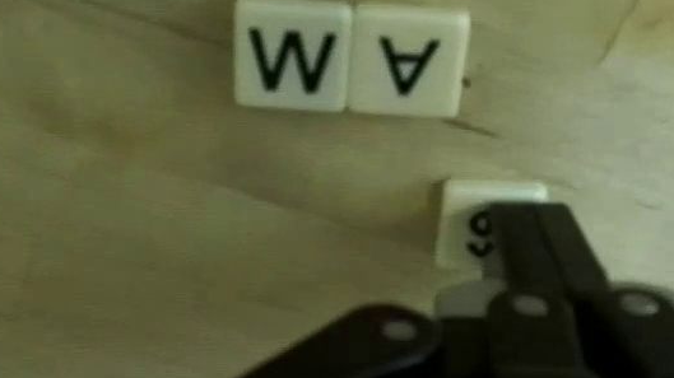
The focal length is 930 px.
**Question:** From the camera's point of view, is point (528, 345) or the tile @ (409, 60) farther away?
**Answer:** tile @ (409, 60)

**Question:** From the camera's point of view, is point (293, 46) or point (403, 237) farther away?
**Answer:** point (403, 237)

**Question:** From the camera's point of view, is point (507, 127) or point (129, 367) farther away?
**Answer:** point (129, 367)

